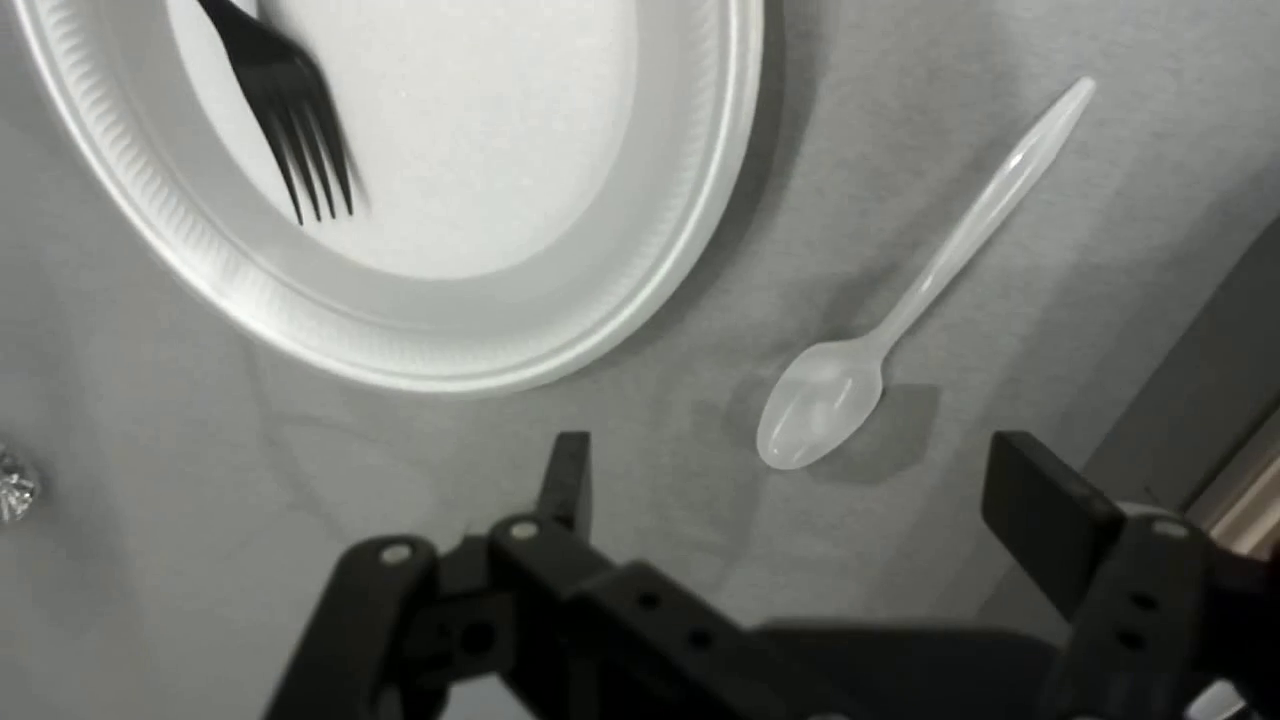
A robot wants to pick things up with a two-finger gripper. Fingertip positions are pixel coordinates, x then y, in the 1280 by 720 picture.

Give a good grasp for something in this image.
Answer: [[850, 297], [923, 346]]

